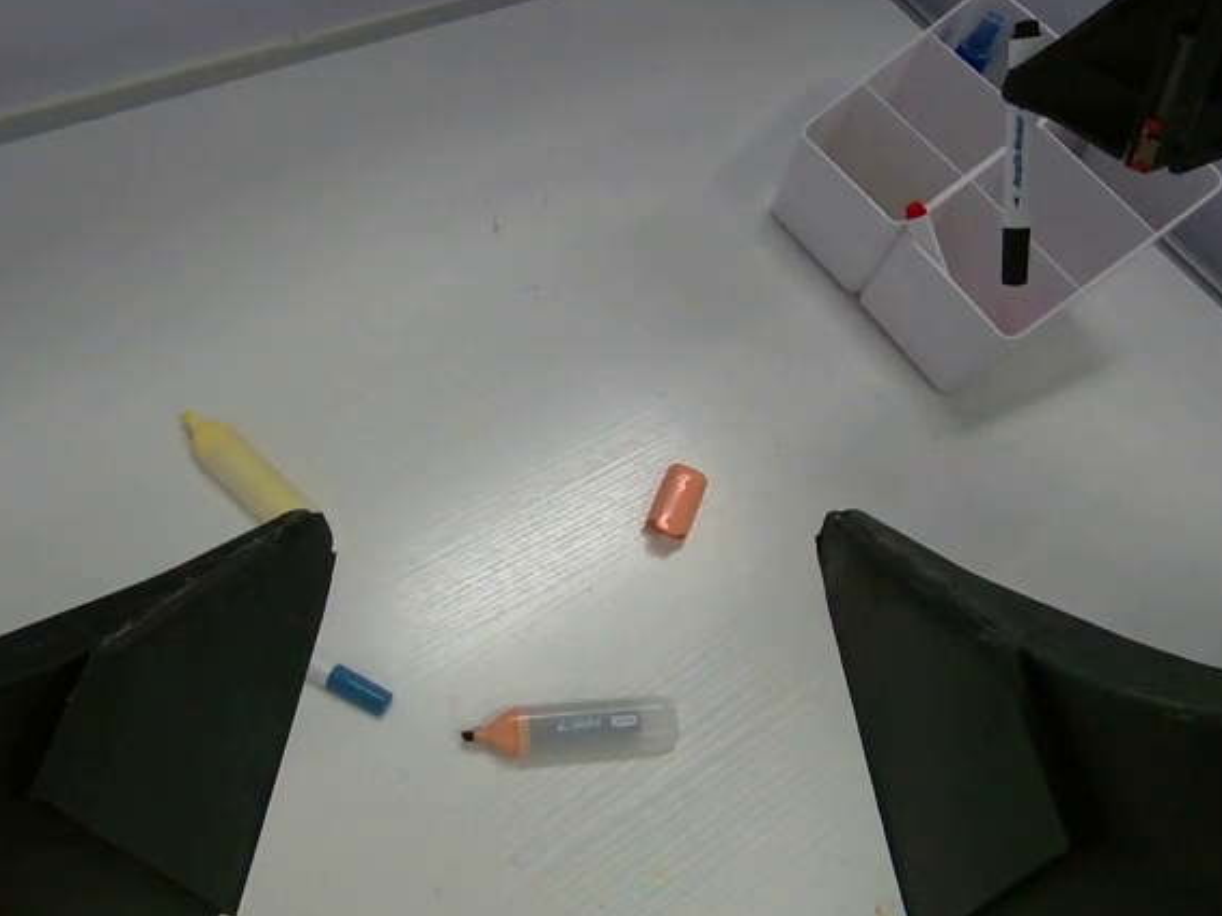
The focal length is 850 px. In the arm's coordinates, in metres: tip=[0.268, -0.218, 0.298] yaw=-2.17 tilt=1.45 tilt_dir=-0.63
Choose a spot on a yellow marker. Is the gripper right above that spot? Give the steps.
Yellow marker: pixel (223, 453)
Where the gripper would land: (494, 789)
Offset right in the picture: about -0.147 m
Offset up in the picture: about 0.154 m
Picture right, in the arm's axes = (cos(yaw), sin(yaw)) = (cos(-2.17), sin(-2.17)) = (-0.564, -0.826)
Picture up, in the arm's axes = (-sin(yaw), cos(yaw)) = (0.826, -0.564)
Move = offset right * picture right + offset up * picture up = -0.147 * (-0.564, -0.826) + 0.154 * (0.826, -0.564) = (0.210, 0.035) m
Target = tip + move = (0.268, -0.218) + (0.210, 0.035) = (0.478, -0.183) m
Length of the move = sqrt(0.210^2 + 0.035^2) = 0.213 m
Lined up (within 0.02 m)? 0.213 >= 0.02, so no
